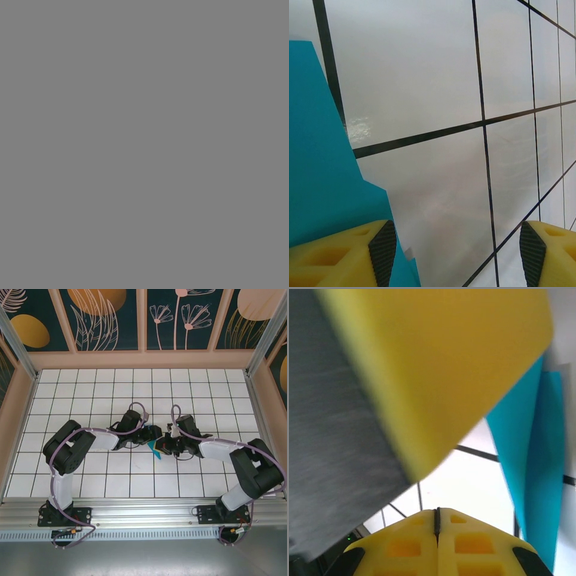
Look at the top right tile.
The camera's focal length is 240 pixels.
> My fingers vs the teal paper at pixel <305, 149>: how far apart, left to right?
left: 2.0 inches
